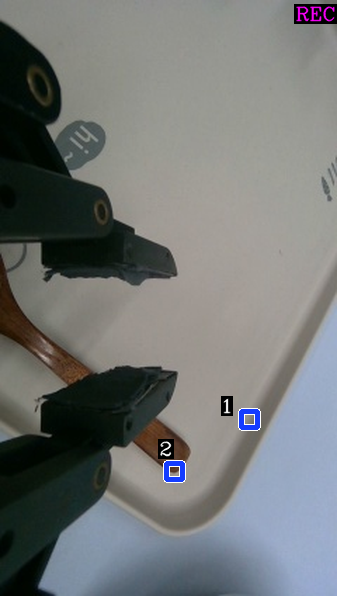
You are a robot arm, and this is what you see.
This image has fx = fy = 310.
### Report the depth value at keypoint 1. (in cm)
18.5

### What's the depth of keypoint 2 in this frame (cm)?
15.5

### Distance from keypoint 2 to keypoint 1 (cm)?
5.6

